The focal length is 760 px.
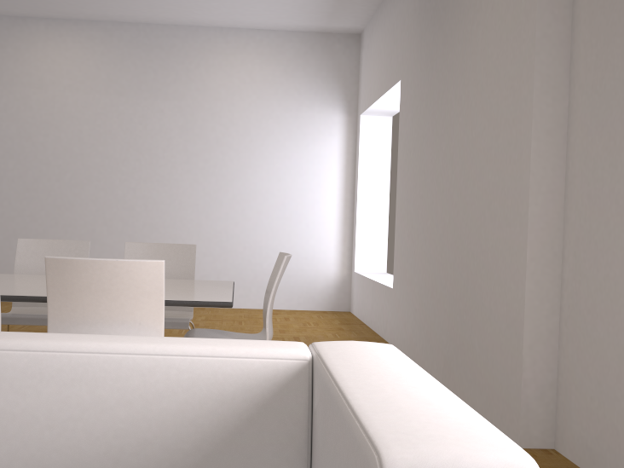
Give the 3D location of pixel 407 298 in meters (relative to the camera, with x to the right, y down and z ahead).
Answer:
(0.81, 0.55, 6.45)

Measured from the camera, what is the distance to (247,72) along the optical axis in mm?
9410

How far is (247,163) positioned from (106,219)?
74.2 inches

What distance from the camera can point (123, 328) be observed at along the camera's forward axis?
10.0 feet

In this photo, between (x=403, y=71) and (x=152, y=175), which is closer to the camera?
(x=403, y=71)

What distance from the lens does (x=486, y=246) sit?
4.46 metres

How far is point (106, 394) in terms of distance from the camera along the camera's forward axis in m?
1.37

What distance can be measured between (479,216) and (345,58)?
5385 mm

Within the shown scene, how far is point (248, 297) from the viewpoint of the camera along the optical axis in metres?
9.46

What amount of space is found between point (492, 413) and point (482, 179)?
136cm

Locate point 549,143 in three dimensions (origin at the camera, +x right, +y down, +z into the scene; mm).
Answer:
(1191, -454, 3837)

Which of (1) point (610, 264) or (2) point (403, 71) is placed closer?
(1) point (610, 264)

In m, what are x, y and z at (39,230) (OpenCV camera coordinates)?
(-3.35, -0.04, 9.20)

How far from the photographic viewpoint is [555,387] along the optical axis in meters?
3.86

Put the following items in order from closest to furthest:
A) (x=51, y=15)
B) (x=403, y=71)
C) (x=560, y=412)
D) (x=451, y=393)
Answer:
(x=451, y=393), (x=560, y=412), (x=403, y=71), (x=51, y=15)

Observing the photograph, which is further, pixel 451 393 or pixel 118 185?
pixel 118 185

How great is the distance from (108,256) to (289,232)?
2263 mm

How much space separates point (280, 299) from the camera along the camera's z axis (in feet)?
31.2

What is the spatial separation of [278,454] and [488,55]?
12.0 feet

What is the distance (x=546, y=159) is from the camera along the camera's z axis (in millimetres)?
3837

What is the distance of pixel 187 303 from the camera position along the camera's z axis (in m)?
3.44

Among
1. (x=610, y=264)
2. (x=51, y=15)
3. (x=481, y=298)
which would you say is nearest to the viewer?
(x=610, y=264)

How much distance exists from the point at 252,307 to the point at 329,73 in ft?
10.1
